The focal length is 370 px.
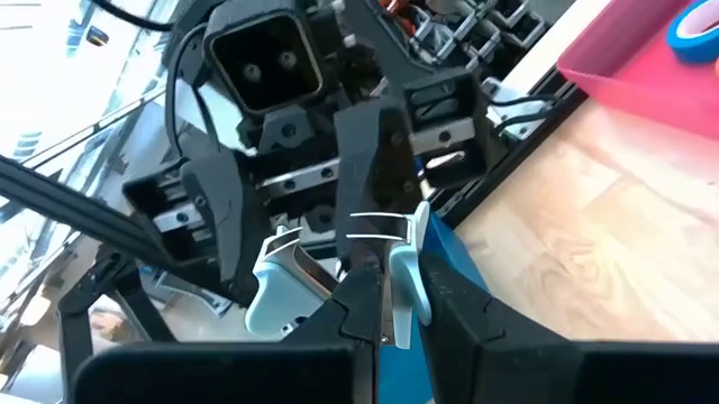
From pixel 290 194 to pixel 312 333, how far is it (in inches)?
5.28

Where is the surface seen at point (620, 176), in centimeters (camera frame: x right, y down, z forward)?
(23.9, -2.6, 33.2)

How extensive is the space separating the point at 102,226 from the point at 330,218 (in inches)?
15.03

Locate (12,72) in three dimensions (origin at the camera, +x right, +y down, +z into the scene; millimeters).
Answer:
(-3075, -1169, 3187)

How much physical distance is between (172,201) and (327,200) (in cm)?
8.4

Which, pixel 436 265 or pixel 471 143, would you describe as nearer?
pixel 436 265

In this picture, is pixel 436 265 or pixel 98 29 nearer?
pixel 436 265

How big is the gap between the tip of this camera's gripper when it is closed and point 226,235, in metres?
0.07

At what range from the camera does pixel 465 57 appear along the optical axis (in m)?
1.92

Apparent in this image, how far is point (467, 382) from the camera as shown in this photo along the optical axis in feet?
0.21

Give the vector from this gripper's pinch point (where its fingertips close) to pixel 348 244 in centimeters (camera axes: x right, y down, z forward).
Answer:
(-1.4, -0.7, 0.0)

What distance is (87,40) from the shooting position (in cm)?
358.9

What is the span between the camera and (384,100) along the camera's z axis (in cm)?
16.0

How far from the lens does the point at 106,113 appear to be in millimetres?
3917

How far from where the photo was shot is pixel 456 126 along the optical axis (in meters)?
0.18

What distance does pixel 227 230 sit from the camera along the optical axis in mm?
147

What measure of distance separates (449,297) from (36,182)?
51.4cm

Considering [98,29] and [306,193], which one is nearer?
[306,193]

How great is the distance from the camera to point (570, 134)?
40.8 centimetres

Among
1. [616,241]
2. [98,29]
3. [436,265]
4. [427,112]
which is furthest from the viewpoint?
[98,29]

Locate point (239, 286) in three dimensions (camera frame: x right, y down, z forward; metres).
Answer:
(-0.044, 0.030, 0.132)

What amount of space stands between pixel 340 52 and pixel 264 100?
0.156 ft

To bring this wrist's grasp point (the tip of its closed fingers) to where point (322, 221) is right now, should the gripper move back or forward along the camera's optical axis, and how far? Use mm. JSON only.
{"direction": "forward", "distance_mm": 84}

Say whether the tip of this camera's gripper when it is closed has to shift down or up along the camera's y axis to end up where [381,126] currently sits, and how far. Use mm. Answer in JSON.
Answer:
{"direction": "up", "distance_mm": 52}

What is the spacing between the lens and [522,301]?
34.6cm

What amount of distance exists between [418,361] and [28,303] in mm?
4873

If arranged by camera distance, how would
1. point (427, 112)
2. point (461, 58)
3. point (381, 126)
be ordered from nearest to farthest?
1. point (381, 126)
2. point (427, 112)
3. point (461, 58)
